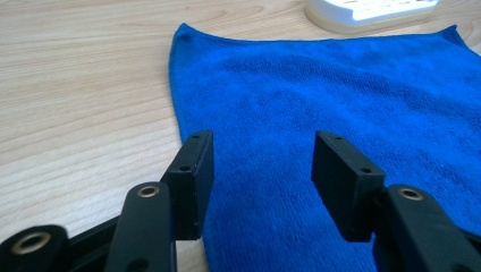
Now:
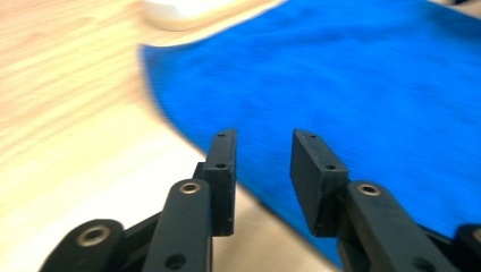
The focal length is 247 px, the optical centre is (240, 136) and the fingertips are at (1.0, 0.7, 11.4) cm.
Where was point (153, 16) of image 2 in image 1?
[318, 15]
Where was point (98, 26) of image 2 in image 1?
[271, 15]
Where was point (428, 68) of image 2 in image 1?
out of view
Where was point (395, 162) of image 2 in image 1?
out of view
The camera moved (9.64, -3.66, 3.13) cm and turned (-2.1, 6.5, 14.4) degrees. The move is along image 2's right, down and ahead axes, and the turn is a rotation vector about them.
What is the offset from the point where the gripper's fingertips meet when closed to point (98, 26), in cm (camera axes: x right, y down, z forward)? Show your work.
Match in image 1: (271, 15)
Lens distortion: small
With the camera's turn undone = (271, 15) rotated by (2.1, -6.5, -14.4) degrees = (211, 3)
Shift in x = 211 - 98 = 113 px
Pixels from centre = 211 - 240 = -29 px
Depth = (focal length × move right - pixels from centre × move ahead) / shift = (247 × 9.64 - (-29) × 3.13) / 113 = (2381.08 - (-90.77)) / 113 = 2471.85 / 113 = 21.9 cm
Right of the camera ≈ -12.8 cm
Down from the camera ≈ -9.8 cm
From the fingertips = (right, down, depth) - fingertips = (-12.8, -9.8, 21.9) - (1.0, 0.7, 11.4) = (-13.8, -10.5, 10.5) cm
Between the fingers? no
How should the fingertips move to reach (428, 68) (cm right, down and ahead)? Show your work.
Match in image 1: out of view, so can't triangulate
Depth ≈ 20.2 cm
Right of the camera = (x - centre x) × depth / focal length = (428 - 240) × 20.2 / 247 = 15.4 cm
Down from the camera = (y - centre y) × depth / focal length = (68 - 136) × 20.2 / 247 = -5.6 cm
From the fingertips = (right, down, depth) - fingertips = (15.4, -5.6, 20.2) - (1.0, 0.7, 11.4) = (14.4, -6.3, 8.8) cm
Between the fingers? no
